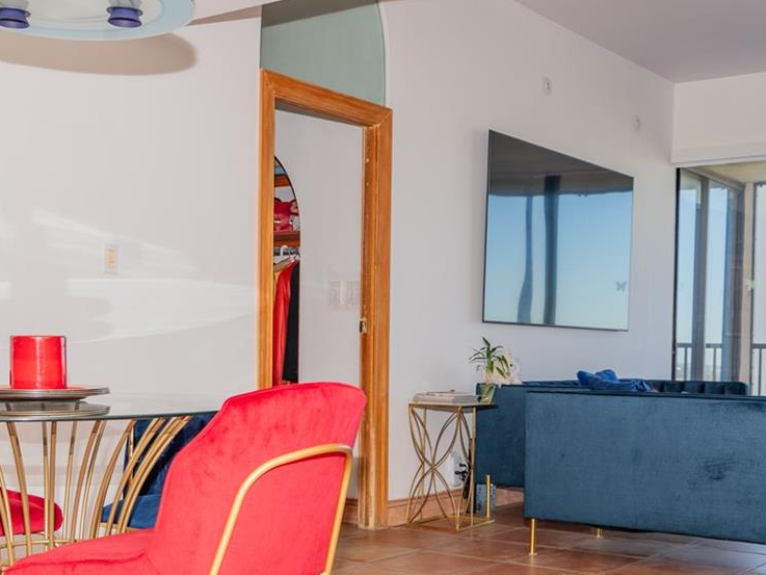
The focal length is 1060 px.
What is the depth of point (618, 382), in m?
5.309
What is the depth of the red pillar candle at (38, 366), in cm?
242.8
